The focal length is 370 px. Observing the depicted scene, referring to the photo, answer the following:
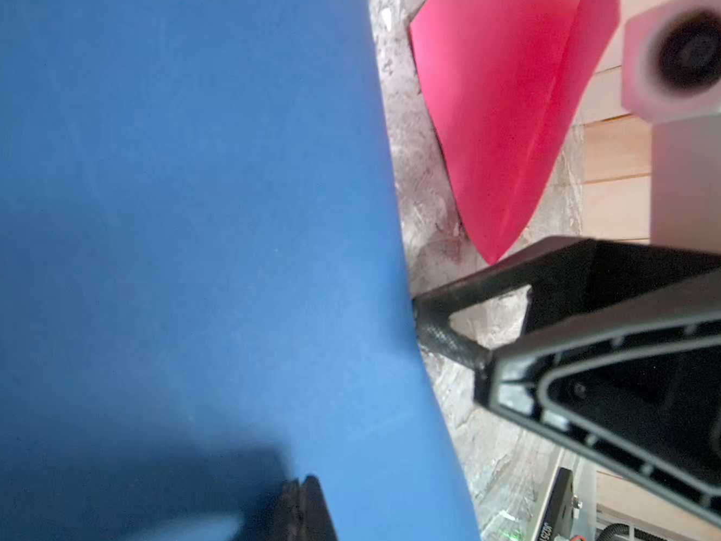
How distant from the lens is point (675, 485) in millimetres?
111

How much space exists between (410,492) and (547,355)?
7.7 centimetres

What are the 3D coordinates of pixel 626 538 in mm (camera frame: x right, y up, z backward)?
(376, -363, -584)

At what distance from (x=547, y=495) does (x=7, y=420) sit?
408 mm

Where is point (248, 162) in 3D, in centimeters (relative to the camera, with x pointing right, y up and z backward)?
(-2.4, 2.1, -7.5)

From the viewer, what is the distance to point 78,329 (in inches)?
2.09

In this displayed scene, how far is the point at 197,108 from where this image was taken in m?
0.07

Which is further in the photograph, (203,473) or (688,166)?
(688,166)

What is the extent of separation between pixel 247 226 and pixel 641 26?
132 mm

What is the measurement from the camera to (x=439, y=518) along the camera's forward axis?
16.2cm

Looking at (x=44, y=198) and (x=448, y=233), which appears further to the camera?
(x=448, y=233)

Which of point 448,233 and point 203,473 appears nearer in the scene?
point 203,473

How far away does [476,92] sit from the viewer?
17.4 cm

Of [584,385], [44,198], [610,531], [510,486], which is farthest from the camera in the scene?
[610,531]

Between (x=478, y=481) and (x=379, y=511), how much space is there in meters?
0.11

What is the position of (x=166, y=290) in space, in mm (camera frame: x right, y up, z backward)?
(-37, -4, -64)

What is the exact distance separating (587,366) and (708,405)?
33mm

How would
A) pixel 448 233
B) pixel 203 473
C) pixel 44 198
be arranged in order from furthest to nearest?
pixel 448 233 → pixel 203 473 → pixel 44 198

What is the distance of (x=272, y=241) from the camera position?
0.08 meters

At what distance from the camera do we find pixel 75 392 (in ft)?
0.17

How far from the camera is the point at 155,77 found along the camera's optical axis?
58 mm

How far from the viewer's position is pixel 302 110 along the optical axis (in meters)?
0.09
